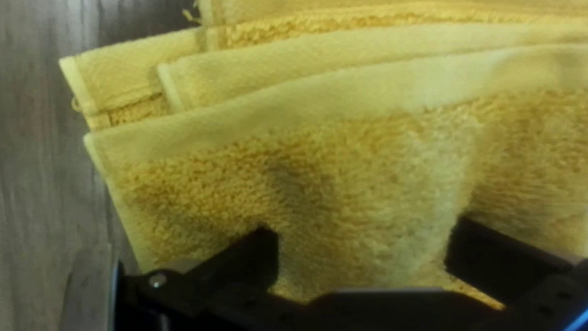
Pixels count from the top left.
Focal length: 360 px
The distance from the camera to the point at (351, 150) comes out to 0.121 meters.
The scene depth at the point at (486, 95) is 0.123 meters.
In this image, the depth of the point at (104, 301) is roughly 0.085 meters.
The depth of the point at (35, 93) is 0.112 meters.
